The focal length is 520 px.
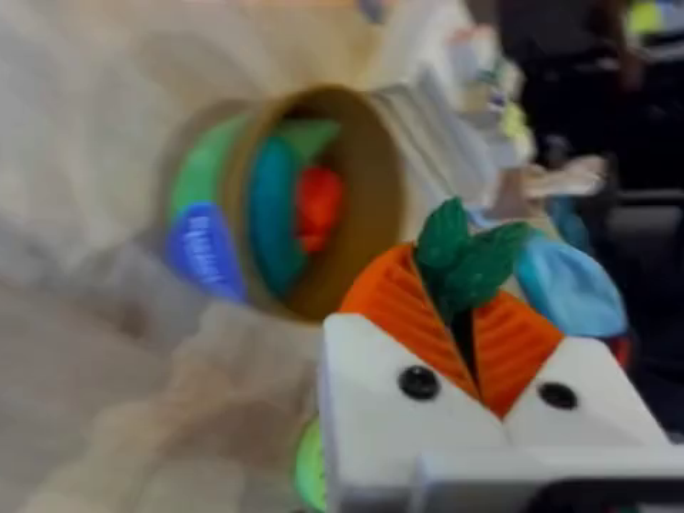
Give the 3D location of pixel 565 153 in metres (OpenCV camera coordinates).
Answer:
(1.035, -0.481, 2.510)

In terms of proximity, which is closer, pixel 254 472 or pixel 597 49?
pixel 254 472

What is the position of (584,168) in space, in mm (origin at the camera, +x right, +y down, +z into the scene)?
(258, -93, 574)

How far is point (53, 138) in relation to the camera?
10.65 inches

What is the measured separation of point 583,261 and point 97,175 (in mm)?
584

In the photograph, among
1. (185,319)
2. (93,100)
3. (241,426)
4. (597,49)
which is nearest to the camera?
(93,100)

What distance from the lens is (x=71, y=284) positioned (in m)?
0.281

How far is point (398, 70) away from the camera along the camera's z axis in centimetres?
43.1

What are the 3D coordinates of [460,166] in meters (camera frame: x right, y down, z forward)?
(0.115, -0.088, 0.514)

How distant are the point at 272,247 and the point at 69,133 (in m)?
0.131

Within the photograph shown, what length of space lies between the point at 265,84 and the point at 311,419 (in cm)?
26.9

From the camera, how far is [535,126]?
2614 millimetres

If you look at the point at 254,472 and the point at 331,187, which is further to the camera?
the point at 254,472

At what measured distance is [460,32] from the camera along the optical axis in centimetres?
45.9

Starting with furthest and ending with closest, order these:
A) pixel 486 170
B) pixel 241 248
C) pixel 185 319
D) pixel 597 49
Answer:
pixel 597 49 → pixel 486 170 → pixel 185 319 → pixel 241 248

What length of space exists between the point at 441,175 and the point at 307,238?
240mm

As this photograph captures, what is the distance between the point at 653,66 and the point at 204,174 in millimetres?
2639

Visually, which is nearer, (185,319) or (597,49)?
(185,319)

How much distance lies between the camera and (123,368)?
1.004 ft

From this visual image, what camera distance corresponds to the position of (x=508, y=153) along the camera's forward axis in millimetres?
516

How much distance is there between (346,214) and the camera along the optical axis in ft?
1.207

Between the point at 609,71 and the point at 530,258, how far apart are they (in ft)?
7.694

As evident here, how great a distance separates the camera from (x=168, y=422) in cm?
33.1
